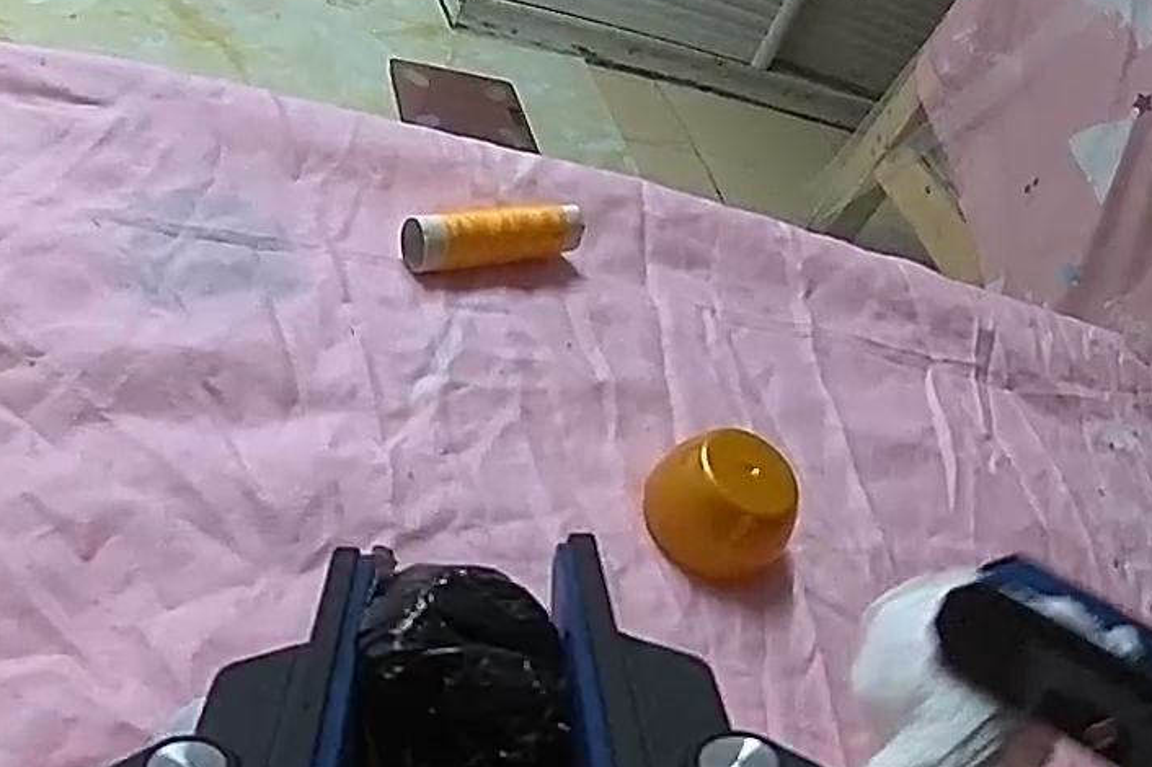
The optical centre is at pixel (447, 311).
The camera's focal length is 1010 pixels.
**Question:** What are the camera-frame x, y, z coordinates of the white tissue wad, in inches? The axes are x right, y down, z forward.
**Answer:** (3.4, 2.7, 6.4)

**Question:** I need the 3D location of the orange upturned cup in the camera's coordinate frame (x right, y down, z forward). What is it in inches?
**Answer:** (2.5, 1.7, 9.5)

